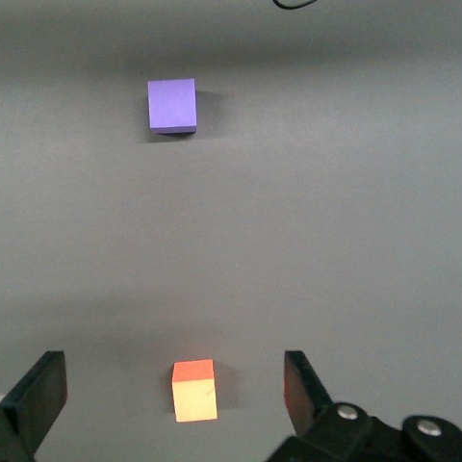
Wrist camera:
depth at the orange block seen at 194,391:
54.0 centimetres
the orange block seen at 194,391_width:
6.3 centimetres
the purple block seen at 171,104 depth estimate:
49.0 centimetres
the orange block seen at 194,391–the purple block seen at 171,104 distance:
40.4 centimetres
